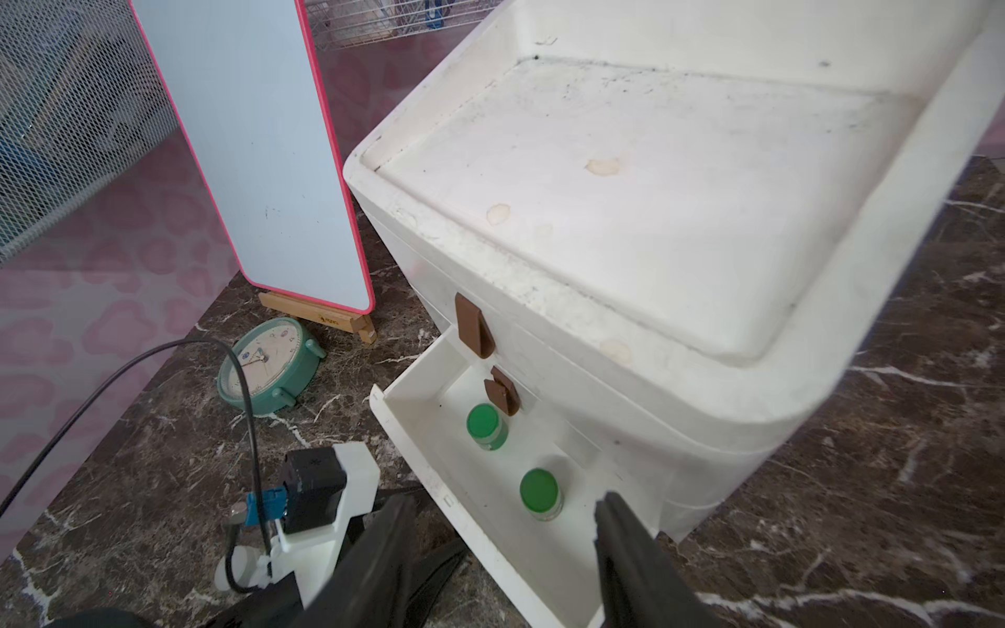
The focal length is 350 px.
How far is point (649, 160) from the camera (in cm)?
17.4
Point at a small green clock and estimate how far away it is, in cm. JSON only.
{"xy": [280, 354], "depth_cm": 47.3}
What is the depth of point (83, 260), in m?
0.520
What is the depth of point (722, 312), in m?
0.120
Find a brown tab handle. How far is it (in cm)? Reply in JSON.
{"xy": [472, 330], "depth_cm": 19.4}
